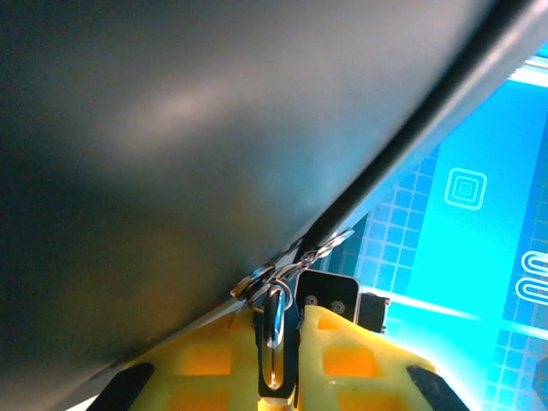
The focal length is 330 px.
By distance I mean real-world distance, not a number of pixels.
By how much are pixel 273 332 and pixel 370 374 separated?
0.070 feet

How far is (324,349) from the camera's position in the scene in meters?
0.069

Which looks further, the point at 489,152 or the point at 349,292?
the point at 489,152

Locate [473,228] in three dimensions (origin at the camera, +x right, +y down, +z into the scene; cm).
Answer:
(40.2, 4.7, 66.4)

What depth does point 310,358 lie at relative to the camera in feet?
0.212

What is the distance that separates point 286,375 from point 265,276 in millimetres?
24

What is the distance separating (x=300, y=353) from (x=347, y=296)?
162mm

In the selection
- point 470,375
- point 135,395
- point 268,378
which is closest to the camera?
point 135,395

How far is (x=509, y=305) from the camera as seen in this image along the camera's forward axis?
65.4 cm

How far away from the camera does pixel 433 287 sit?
66.3 cm

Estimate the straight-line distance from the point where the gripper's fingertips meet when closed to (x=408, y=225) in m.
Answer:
0.636

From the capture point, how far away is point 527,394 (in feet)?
2.099

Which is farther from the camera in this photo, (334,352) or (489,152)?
(489,152)

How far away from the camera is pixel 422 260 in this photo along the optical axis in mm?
666

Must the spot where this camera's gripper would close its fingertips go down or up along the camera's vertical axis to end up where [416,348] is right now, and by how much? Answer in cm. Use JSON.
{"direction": "down", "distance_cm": 25.2}

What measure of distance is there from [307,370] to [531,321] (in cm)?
79.8

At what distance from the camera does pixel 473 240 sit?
0.664 metres

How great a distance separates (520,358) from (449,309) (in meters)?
0.161

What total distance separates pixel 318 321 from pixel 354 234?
608 millimetres

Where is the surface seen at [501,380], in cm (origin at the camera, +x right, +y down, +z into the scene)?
(44.5, 34.3, 64.5)

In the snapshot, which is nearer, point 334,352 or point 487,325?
point 334,352

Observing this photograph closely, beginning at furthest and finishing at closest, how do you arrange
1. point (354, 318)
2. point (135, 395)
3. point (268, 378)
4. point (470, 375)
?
point (470, 375) > point (354, 318) > point (268, 378) > point (135, 395)

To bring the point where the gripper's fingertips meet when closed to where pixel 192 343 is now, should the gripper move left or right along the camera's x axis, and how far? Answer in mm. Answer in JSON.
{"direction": "left", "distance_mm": 19}

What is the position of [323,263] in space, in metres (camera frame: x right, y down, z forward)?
(0.099, 0.117, 0.670)

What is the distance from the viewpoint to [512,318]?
25.66 inches

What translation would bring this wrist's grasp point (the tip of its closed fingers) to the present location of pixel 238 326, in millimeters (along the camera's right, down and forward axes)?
(-10, -6, -15)

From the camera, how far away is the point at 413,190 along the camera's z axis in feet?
2.199
